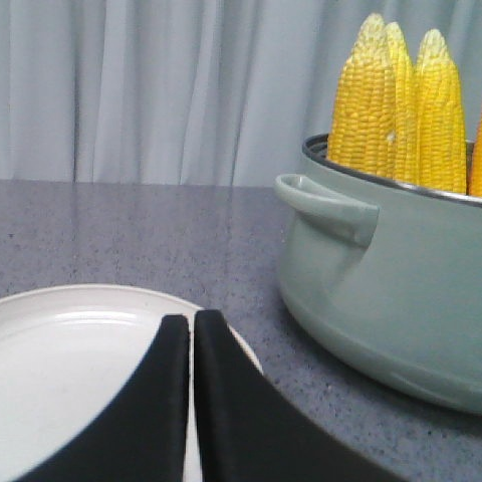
Splitting the photo down the middle, which half would be safe to throw away if the grey-green pot at pixel (x=399, y=273) is needed, left or right? Left.
Starting from the centre of the picture, which direction leads toward the grey-green pot at pixel (x=399, y=273), right or left? Right.
